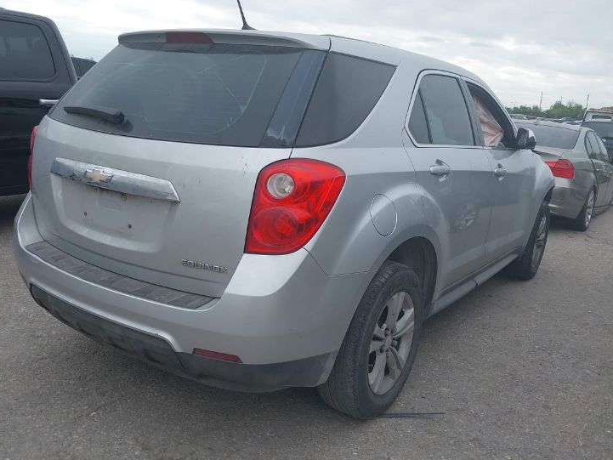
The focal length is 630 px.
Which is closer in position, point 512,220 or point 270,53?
point 270,53

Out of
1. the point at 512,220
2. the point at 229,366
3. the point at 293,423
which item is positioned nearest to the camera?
the point at 229,366

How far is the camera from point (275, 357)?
2387mm

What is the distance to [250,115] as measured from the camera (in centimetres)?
247

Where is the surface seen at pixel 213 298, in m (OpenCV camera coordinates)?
(-0.35, 0.26, 2.38)

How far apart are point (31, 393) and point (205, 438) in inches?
36.0

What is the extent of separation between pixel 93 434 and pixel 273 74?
5.59ft

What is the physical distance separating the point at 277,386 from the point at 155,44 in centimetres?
168

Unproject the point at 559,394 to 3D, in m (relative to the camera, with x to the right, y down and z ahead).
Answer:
(1.36, 0.89, 3.40)

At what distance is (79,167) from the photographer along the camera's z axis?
2.70m

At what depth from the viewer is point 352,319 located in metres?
2.66

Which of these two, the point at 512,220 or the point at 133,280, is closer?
the point at 133,280

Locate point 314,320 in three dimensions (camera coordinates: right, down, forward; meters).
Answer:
(0.03, 0.35, 2.42)

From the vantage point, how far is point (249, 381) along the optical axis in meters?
2.42

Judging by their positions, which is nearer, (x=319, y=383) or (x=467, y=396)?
(x=319, y=383)

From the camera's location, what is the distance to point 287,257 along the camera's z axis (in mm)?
2328

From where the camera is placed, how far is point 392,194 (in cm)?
278

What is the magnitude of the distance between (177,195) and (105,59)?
1155 millimetres

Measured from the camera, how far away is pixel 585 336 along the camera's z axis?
171 inches

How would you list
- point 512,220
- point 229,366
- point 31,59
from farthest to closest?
point 31,59, point 512,220, point 229,366

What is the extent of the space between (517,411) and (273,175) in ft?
5.99

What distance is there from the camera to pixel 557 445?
113 inches

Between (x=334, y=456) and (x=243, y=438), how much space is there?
0.41 m
